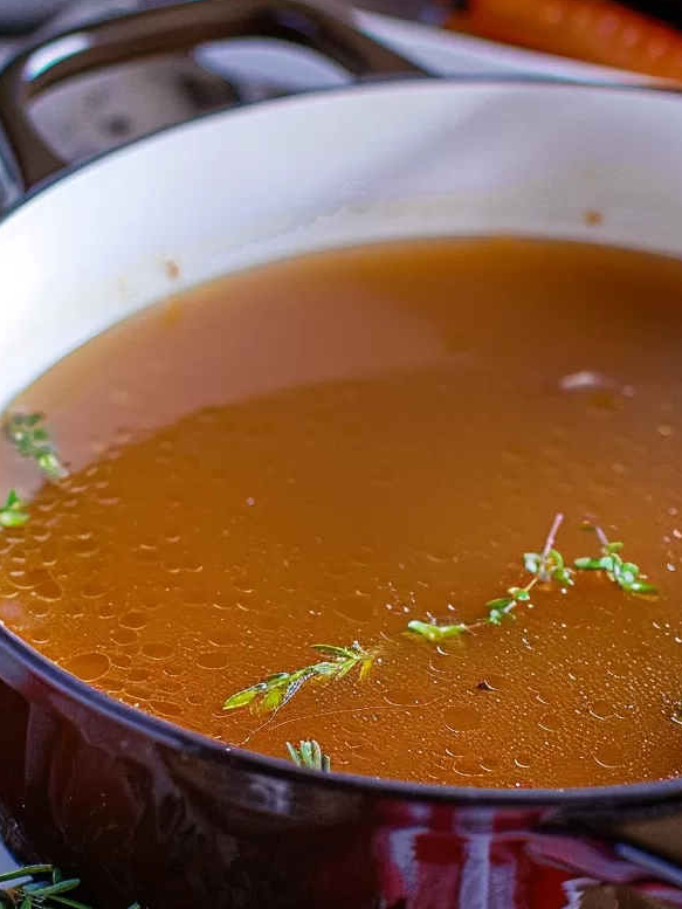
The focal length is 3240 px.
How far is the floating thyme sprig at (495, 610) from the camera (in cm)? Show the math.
Edge pixels: (406, 631), (563, 518)
Physical size ≈ 4.2 cm
Size in the image = √((563 - 406)² + (631 - 518)²) = 193 px
Distance from the camera = focal length · physical size / size in the image = 3240 · 4.2 / 193 = 70.5 cm
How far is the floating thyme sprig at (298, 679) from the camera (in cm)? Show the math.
Edge pixels: (221, 708), (376, 649)
Physical size ≈ 3.5 cm
Size in the image = √((376 - 221)² + (708 - 649)²) = 166 px
Distance from the camera = focal length · physical size / size in the image = 3240 · 3.5 / 166 = 68.3 cm
